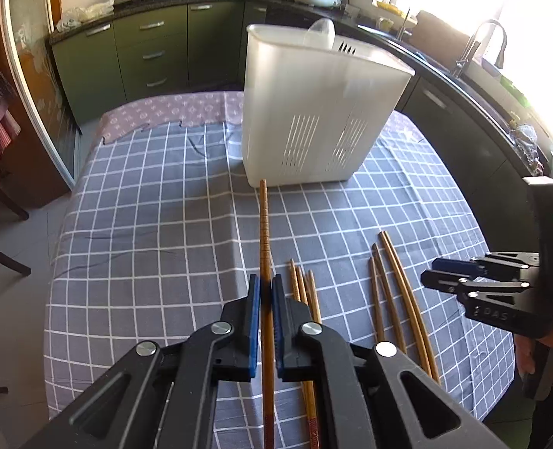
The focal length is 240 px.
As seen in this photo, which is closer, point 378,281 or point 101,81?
point 378,281

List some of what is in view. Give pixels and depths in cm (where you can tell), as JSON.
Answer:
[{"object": "single dark chopstick", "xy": [264, 234]}, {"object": "white slotted utensil holder", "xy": [317, 114], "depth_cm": 17.9}]

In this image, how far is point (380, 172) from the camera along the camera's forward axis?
306mm

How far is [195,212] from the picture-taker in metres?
0.225

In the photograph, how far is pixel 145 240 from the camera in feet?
0.658

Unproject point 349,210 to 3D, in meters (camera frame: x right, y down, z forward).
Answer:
(0.082, -0.016, 0.259)

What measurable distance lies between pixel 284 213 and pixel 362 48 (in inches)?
7.57

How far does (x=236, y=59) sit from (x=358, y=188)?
1.720 meters

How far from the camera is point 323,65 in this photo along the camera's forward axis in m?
0.137

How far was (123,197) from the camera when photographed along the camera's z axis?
0.718ft

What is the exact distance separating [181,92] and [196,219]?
1.684 metres

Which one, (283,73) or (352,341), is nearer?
(283,73)

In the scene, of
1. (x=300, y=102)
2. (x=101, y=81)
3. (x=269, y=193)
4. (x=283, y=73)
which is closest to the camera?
(x=283, y=73)

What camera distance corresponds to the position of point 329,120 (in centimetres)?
18.8

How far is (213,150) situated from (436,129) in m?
0.768

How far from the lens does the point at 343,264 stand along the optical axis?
0.732ft

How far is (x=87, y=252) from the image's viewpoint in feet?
0.590

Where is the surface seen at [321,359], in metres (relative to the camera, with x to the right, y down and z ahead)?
(0.015, 0.043, 0.066)
